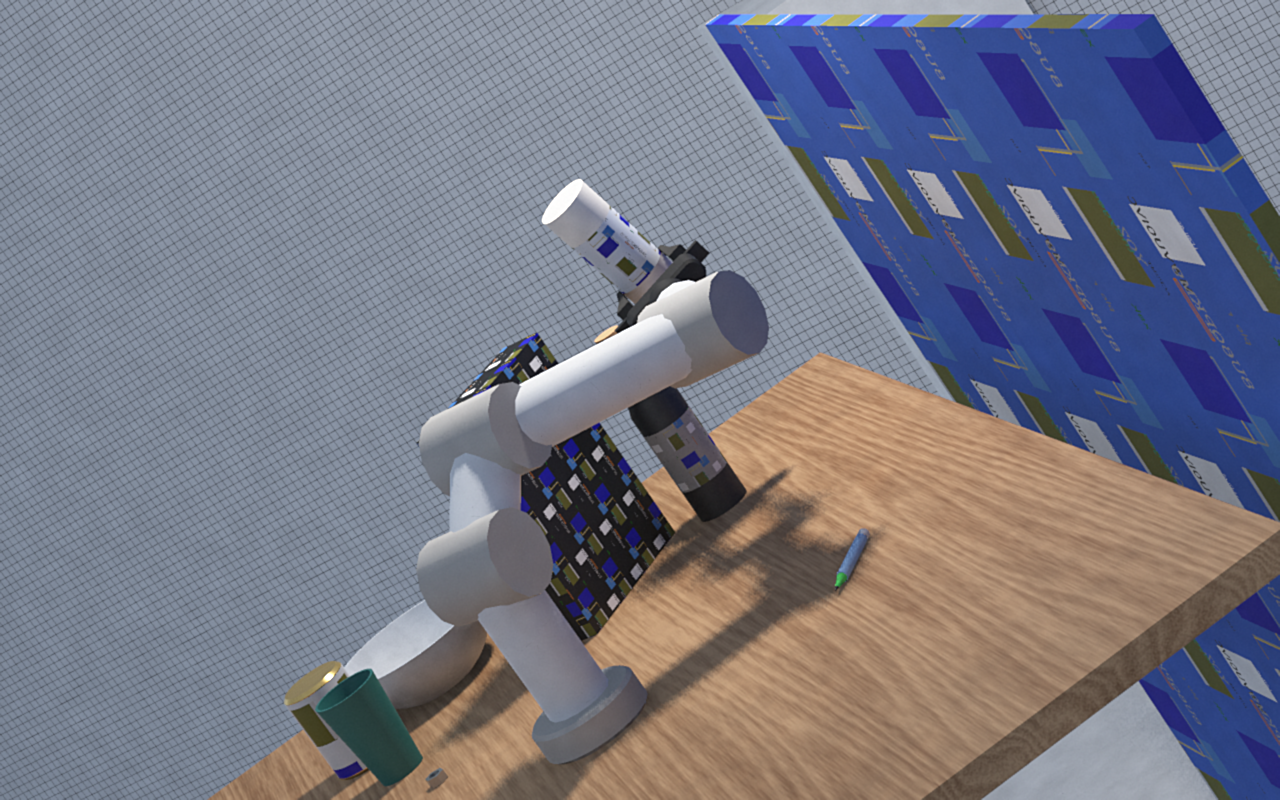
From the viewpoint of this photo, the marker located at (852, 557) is 3.0 m away.
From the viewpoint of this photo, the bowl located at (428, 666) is 3.4 m away.
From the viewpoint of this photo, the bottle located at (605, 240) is 3.3 m away.
